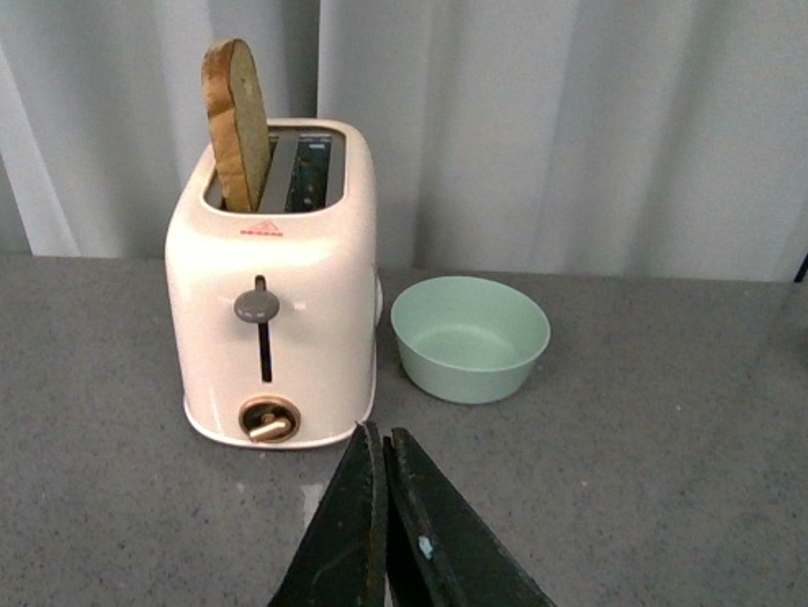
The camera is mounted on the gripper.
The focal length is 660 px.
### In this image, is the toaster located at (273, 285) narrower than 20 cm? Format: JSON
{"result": true}

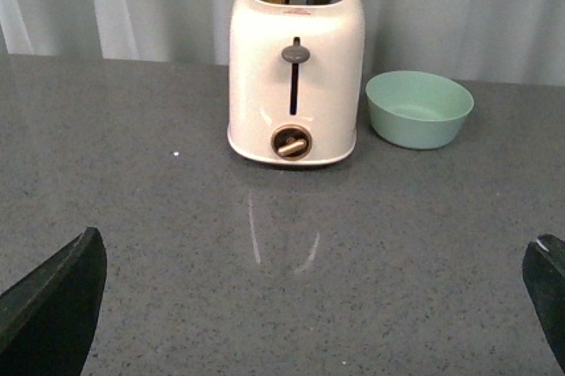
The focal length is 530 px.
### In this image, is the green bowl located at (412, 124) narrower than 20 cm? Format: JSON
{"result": true}

